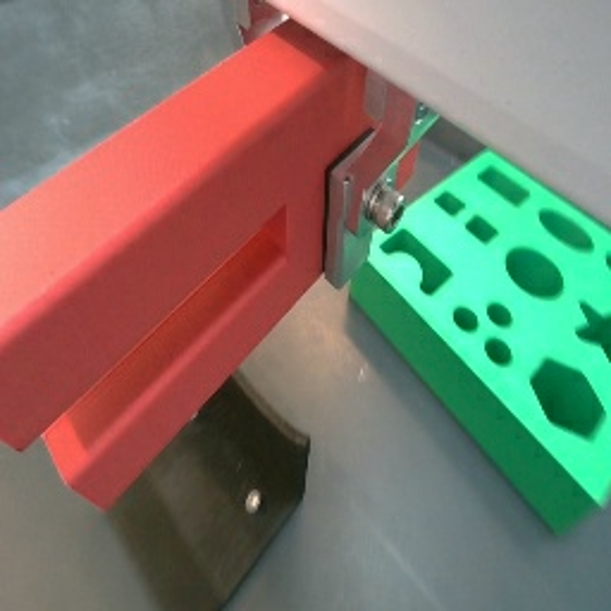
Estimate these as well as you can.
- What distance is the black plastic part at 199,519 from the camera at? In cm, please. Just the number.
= 26.5
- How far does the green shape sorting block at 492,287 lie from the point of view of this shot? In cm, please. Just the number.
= 33.3
